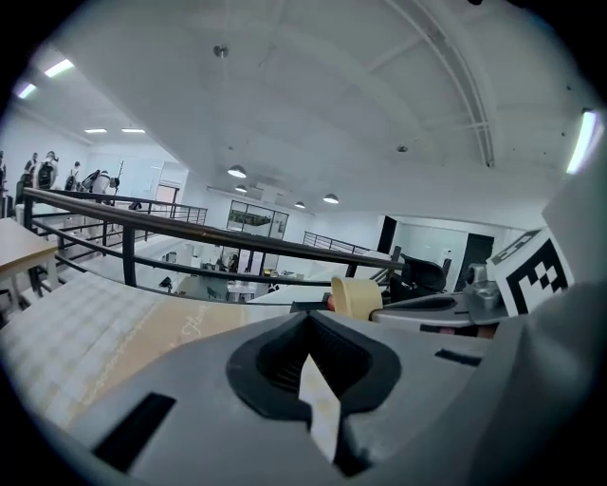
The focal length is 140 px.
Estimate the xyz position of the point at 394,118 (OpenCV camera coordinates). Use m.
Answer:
(1.746, -2.371, 2.011)

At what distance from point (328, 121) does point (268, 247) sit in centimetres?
328.1

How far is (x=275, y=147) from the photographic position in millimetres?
3718

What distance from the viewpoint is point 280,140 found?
11.077ft

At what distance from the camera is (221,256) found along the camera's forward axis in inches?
263.28

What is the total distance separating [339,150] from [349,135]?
63.0 cm

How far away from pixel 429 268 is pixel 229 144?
519.7 centimetres

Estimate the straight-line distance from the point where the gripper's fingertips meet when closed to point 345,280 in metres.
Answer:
0.08

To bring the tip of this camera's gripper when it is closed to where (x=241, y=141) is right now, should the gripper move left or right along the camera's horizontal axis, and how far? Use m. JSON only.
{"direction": "left", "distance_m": 1.805}

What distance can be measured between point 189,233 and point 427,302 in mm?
818

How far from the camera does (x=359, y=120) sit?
7.670 ft

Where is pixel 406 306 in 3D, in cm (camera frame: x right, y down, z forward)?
(12.2, 7.8, 14.2)

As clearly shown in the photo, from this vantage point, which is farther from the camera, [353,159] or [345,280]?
[353,159]

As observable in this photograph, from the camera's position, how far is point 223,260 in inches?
265.55

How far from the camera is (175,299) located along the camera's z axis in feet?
1.35

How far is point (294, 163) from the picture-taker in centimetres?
447.6

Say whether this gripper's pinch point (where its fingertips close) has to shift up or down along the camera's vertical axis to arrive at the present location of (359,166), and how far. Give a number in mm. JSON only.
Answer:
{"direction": "up", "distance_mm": 2295}

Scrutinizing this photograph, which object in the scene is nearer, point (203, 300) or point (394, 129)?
point (203, 300)

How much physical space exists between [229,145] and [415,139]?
4928 millimetres

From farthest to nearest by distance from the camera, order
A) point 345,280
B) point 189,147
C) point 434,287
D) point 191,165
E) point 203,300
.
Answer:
point 191,165
point 189,147
point 434,287
point 203,300
point 345,280

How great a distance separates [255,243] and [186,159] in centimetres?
441.3

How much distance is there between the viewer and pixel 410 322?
0.329 ft

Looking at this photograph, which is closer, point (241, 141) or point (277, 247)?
point (277, 247)

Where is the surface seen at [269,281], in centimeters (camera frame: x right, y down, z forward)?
(-19.9, 24.1, 81.6)

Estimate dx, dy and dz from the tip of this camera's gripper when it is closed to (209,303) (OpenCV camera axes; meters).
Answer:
(-0.373, 0.189, 0.363)

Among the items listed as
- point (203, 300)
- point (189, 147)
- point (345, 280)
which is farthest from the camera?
point (189, 147)

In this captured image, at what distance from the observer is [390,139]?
8.431 feet
